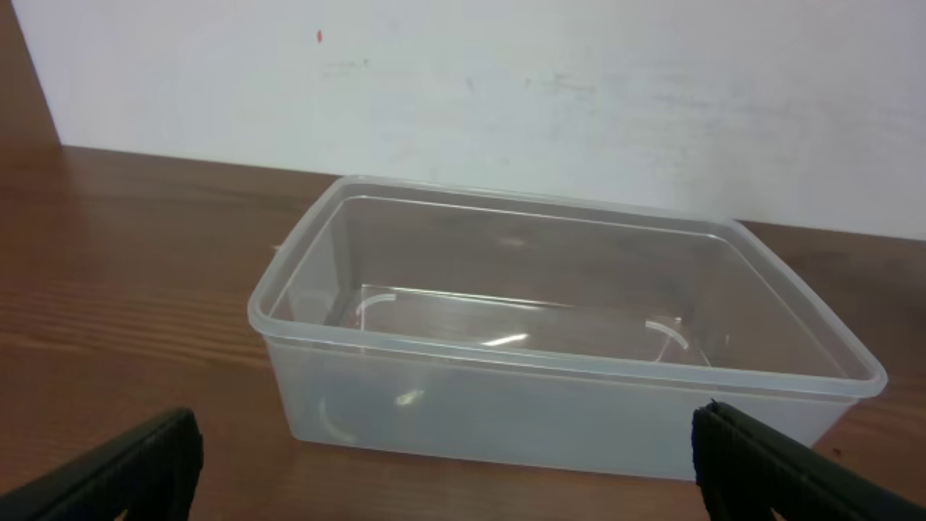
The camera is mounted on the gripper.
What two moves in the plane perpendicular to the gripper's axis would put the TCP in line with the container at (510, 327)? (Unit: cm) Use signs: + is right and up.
3.5, -14.6

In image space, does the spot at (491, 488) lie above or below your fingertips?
below

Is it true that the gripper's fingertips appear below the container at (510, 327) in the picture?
yes

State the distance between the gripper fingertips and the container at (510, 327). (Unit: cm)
29.3

